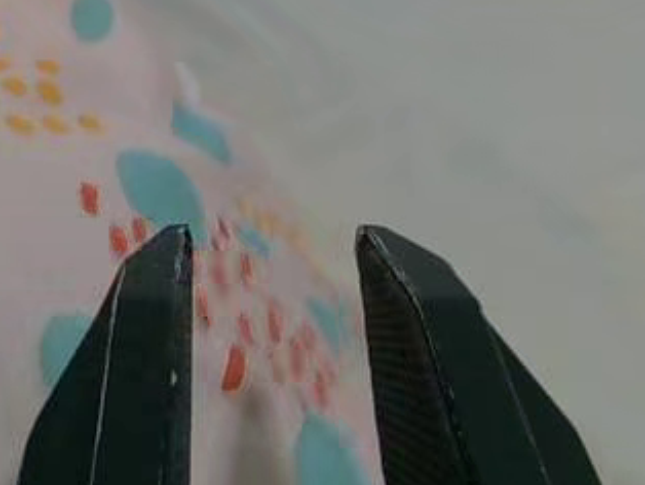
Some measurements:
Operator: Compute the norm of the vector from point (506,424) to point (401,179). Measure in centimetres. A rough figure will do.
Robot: 37
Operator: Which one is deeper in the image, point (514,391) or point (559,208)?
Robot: point (559,208)
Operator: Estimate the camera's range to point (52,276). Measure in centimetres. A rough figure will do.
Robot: 13
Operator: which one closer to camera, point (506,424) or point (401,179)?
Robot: point (506,424)
